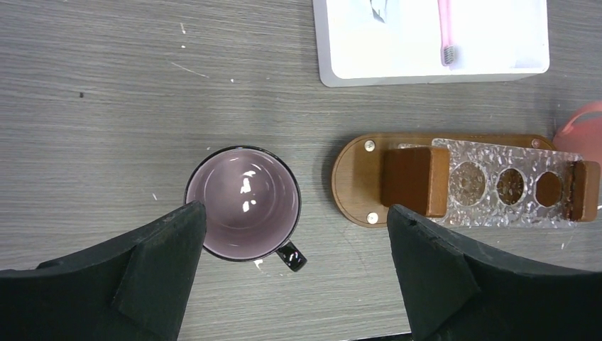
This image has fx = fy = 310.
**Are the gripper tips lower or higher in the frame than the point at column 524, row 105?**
lower

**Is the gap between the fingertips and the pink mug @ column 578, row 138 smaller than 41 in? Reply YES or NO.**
YES

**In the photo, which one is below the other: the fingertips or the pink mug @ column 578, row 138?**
the fingertips

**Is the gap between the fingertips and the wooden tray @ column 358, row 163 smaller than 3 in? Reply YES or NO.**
NO

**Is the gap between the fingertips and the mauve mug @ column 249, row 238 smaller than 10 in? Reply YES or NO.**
YES

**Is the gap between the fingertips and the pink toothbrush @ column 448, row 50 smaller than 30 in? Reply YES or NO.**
YES

